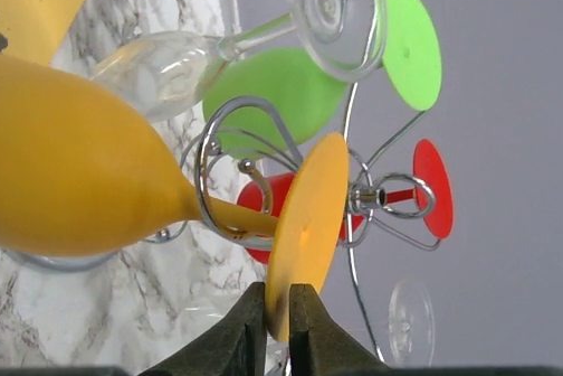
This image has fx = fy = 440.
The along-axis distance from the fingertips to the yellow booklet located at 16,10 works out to 31 cm.
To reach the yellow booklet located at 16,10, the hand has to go left.
